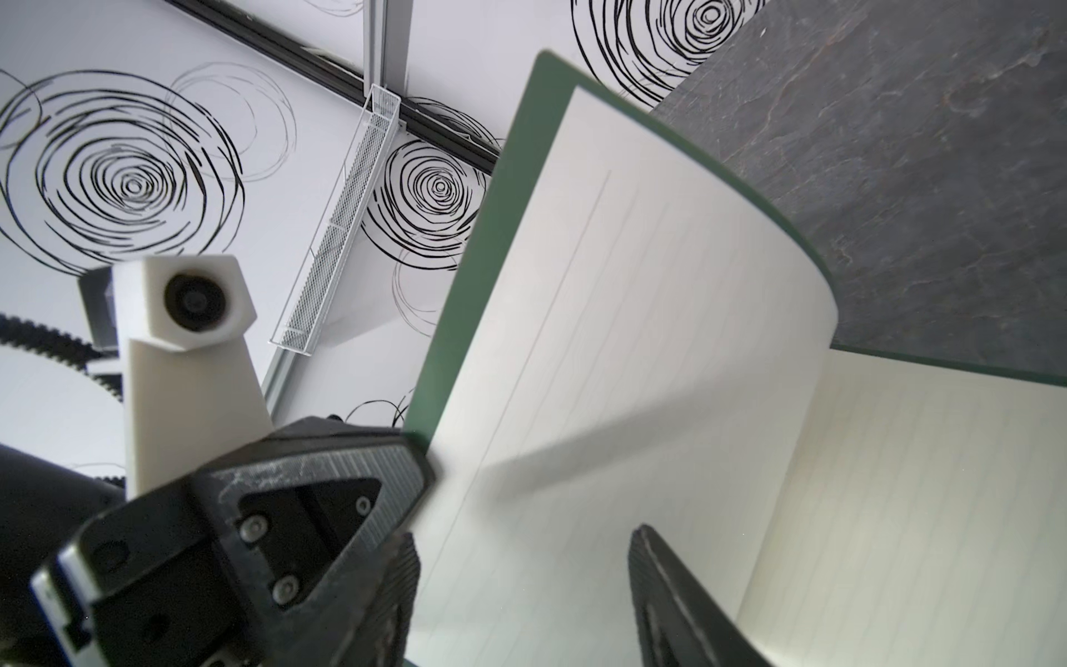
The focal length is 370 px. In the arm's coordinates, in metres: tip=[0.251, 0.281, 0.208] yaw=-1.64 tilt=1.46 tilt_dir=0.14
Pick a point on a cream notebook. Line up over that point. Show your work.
Cream notebook: at (639, 387)
Spot straight below the gripper: (933, 653)
Offset right in the image ≈ 0.031 m, after correcting for the viewing angle (in raw pixels, the point is left of the landing spot)
Offset up in the image ≈ 0.036 m
Image right, in the arm's axes = (cos(yaw), sin(yaw)) = (cos(-1.64), sin(-1.64)) = (-0.069, -0.998)
Image up, in the arm's axes = (-sin(yaw), cos(yaw)) = (0.998, -0.069)
Move = offset right × image right + offset up × image up = 0.031 × (-0.069, -0.998) + 0.036 × (0.998, -0.069) = (0.034, -0.033) m
New position = tip + move = (0.251, 0.281) + (0.034, -0.033) = (0.285, 0.248) m
Length of the move = √(0.034² + (-0.033)²) = 0.047 m
Lined up before the move (within 0.02 m)? 0.047 ≥ 0.02, so no
